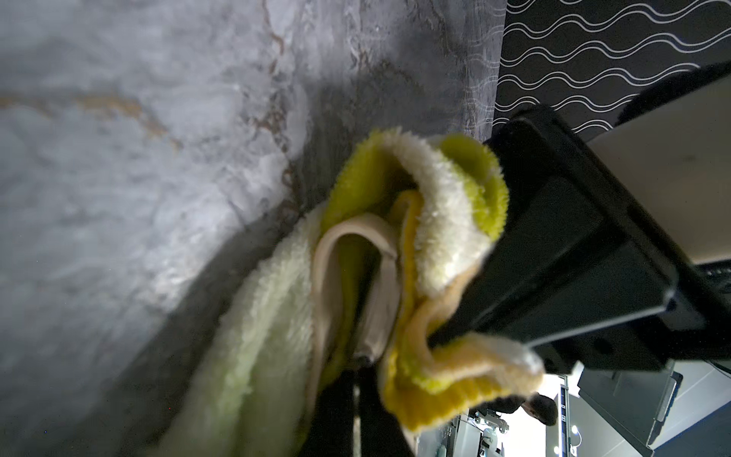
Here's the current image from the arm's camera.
> Distance of the spot at pixel [382, 419] from the lens?
6.1 cm
> Is the spot at pixel [79, 243] nearer than 2 cm to the camera or not?
no
> Let me know the depth of the spot at pixel [620, 296].
7.4 cm
> What distance separates the spot at pixel [646, 151] from the camera?
8.4 cm
